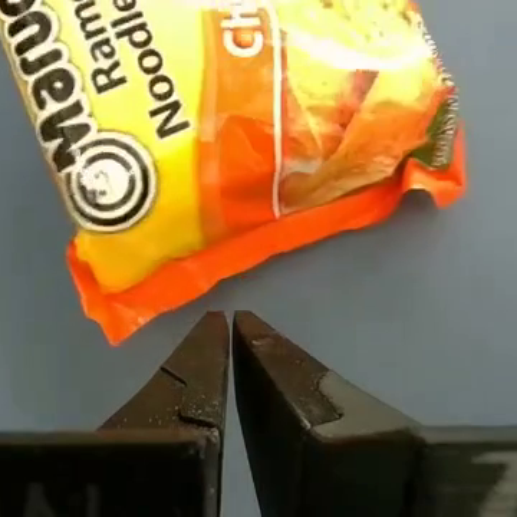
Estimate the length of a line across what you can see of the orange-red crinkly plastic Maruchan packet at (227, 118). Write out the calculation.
True size ≈ 10.1 cm
Edge pixels: (52, 172), (437, 54)
Apparent size = √((437 - 52)² + (172 - 54)²) = 403 px
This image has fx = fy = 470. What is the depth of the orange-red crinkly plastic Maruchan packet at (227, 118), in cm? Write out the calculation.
Distance = focal length · true size / apparent size = 470 · 10.1 / 403 = 11.8 cm
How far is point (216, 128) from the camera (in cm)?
11.3
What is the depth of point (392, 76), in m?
0.116
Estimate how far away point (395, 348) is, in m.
0.133
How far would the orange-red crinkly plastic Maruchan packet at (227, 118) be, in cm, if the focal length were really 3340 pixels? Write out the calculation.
Distance = focal length · true size / apparent size = 3340 · 10.1 / 403 = 83.7 cm
